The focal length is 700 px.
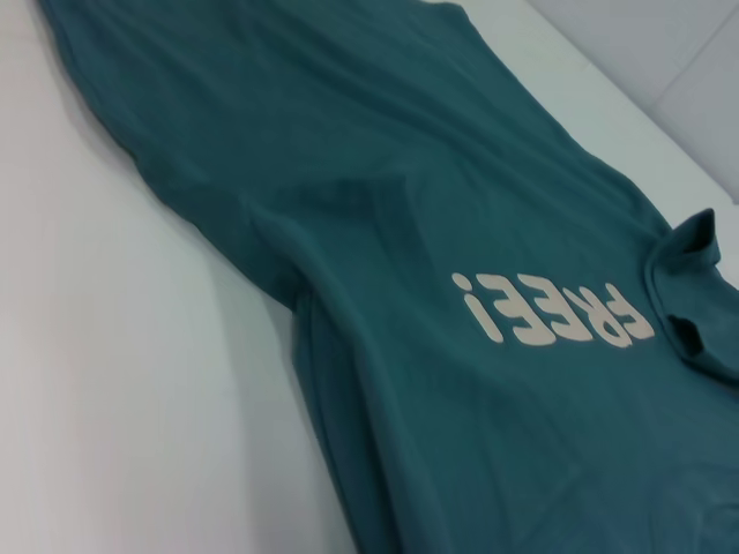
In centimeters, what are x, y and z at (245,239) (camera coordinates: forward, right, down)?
(31.3, -5.2, -1.9)

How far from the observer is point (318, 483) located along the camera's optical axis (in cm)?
25.0

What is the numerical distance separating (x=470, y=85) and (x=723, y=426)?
0.371m

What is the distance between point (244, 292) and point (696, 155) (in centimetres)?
86.7

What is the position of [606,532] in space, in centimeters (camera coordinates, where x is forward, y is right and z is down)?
(30.3, 10.4, 10.7)

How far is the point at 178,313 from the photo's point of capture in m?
0.274

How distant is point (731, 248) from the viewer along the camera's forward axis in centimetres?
74.6

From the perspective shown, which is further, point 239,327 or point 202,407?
point 239,327

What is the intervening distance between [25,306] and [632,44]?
102.3cm

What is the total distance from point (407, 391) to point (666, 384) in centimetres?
21.7

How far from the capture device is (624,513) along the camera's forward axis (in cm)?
32.0

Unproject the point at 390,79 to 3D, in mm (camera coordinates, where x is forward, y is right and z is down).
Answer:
(565, 23, -162)

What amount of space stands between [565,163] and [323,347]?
0.426 meters

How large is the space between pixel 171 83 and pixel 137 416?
22.3cm

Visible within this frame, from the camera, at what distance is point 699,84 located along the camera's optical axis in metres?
0.976

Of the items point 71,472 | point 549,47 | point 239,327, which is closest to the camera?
point 71,472

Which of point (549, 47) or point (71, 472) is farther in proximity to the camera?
point (549, 47)

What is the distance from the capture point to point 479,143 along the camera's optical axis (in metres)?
0.564

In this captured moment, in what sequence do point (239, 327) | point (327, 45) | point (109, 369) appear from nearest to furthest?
point (109, 369)
point (239, 327)
point (327, 45)

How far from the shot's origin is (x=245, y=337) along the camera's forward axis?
0.283 metres

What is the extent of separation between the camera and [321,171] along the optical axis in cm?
40.7

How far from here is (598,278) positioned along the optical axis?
0.499m

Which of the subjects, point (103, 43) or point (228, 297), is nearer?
point (228, 297)
